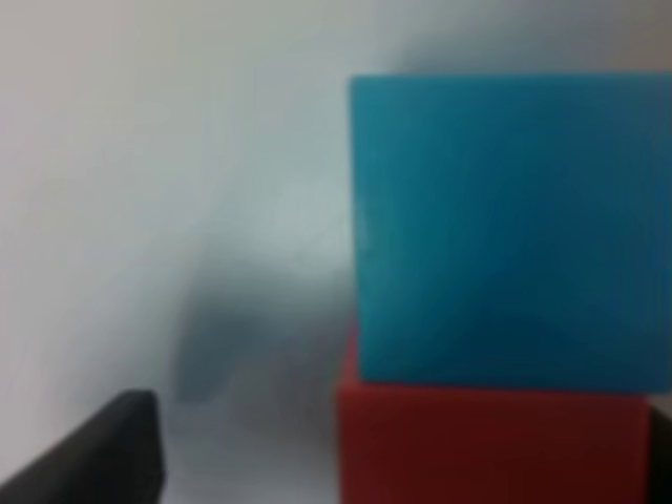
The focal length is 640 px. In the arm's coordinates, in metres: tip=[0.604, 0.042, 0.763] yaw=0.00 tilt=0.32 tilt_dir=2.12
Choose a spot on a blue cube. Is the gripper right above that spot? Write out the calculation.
Blue cube: pixel (509, 232)
Where the gripper would land: (353, 406)
Error right in the picture ≈ 0.023 m
Error up in the picture ≈ 0.037 m
Picture right, in the arm's axes = (cos(yaw), sin(yaw)) = (cos(0.00), sin(0.00)) = (1.000, 0.000)
Picture up, in the arm's axes = (-sin(yaw), cos(yaw)) = (0.000, 1.000)
Move = error right × picture right + error up × picture up = 0.023 × (1.000, 0.000) + 0.037 × (0.000, 1.000) = (0.023, 0.037) m
Goal = tip + move = (0.604, 0.042) + (0.023, 0.037) = (0.627, 0.079) m
Length of the move = √(0.023² + 0.037²) = 0.044 m
Lined up (within 0.02 m)? 0.044 ≥ 0.02, so no
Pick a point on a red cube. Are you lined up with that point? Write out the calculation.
Red cube: pixel (494, 446)
Where the gripper would land: (353, 406)
Error right in the picture ≈ 0.022 m
Error up in the picture ≈ 0.010 m (as if seen from straight overhead; perspective puts the point's pixel below the landing spot)
Picture right, in the arm's axes = (cos(yaw), sin(yaw)) = (cos(0.00), sin(0.00)) = (1.000, 0.000)
Picture up, in the arm's axes = (-sin(yaw), cos(yaw)) = (0.000, 1.000)
Move = error right × picture right + error up × picture up = 0.022 × (1.000, 0.000) + 0.010 × (0.000, 1.000) = (0.022, 0.010) m
Goal = tip + move = (0.604, 0.042) + (0.022, 0.010) = (0.626, 0.052) m
Length of the move = √(0.022² + 0.010²) = 0.024 m
Lined up (within 0.02 m)? 0.024 ≥ 0.02, so no
